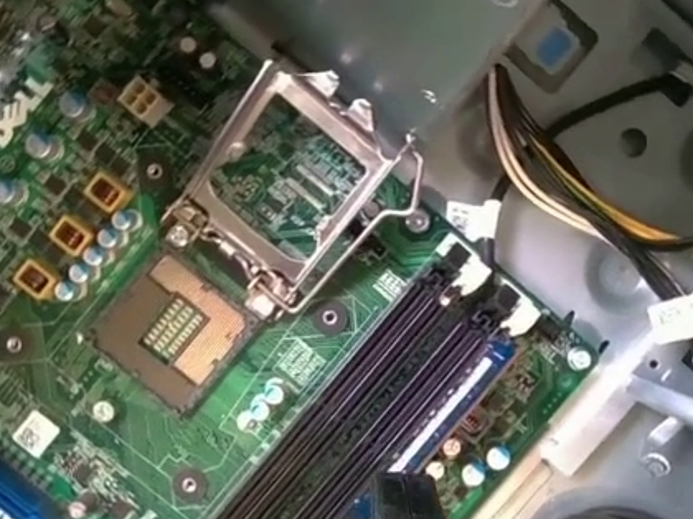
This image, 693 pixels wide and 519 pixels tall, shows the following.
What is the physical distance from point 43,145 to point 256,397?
10.5cm

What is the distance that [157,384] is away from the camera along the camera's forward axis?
21.6cm

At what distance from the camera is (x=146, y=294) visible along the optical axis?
8.48 inches

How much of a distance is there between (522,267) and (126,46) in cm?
15.1

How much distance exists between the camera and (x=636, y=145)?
0.229m

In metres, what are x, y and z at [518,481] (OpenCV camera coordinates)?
(0.063, 0.081, 0.229)

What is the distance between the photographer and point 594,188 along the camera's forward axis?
228 millimetres

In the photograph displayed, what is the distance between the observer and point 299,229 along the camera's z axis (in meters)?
0.218

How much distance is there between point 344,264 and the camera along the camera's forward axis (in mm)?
218

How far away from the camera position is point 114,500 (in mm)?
217

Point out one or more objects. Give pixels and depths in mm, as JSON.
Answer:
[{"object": "bare processor socket", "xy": [179, 330], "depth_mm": 217}, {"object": "green motherboard", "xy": [43, 327], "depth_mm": 217}]

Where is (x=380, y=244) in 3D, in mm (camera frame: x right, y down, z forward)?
(11, -4, 210)

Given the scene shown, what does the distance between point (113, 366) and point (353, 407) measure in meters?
0.082

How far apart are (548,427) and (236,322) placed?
4.60 inches

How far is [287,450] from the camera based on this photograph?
0.212 meters

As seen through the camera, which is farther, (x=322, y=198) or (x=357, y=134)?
(x=322, y=198)
